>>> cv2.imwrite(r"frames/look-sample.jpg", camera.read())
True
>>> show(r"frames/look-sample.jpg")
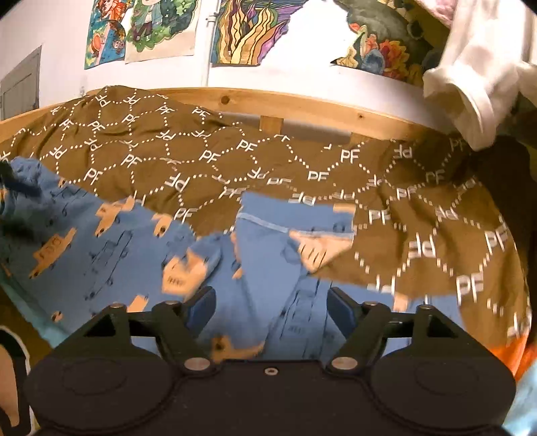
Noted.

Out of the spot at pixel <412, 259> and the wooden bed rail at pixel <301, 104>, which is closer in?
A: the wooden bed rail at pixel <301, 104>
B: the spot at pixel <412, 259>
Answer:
B
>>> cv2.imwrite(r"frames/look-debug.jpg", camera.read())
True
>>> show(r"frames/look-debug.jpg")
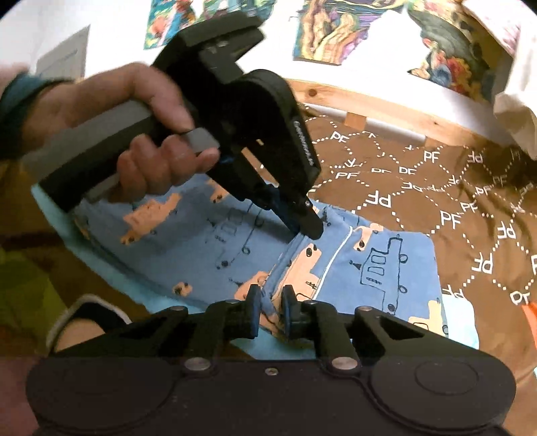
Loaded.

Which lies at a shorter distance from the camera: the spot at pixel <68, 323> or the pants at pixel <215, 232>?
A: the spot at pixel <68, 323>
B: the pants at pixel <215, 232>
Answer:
A
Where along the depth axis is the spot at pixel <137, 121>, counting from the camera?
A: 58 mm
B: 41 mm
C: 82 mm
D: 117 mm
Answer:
D
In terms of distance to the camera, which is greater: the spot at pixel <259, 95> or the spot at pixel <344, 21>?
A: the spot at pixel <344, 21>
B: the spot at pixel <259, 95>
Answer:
A
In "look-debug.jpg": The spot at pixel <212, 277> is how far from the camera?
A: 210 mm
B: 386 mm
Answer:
A
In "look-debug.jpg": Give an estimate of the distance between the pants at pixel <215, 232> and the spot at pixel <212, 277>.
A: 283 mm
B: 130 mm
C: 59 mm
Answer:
C
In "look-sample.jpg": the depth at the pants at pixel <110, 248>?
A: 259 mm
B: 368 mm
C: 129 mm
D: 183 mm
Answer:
A
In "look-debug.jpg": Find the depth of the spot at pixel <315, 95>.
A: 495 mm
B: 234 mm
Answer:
A
